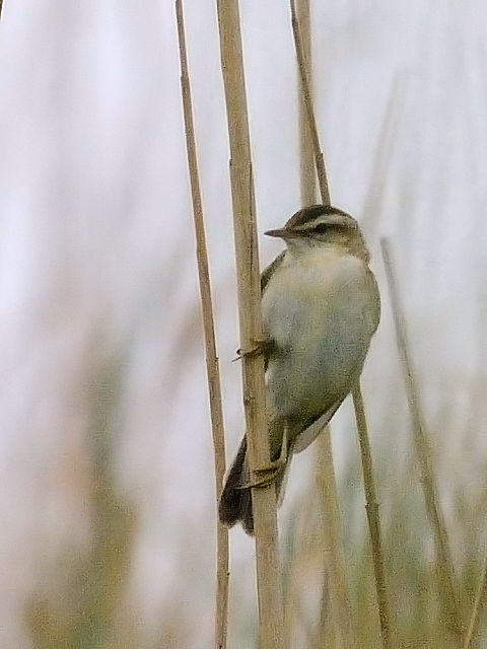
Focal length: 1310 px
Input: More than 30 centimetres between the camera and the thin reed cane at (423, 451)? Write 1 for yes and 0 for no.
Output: 1
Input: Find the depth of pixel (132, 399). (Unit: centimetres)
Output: 77.5
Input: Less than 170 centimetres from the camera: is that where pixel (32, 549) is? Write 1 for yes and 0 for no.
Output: 1
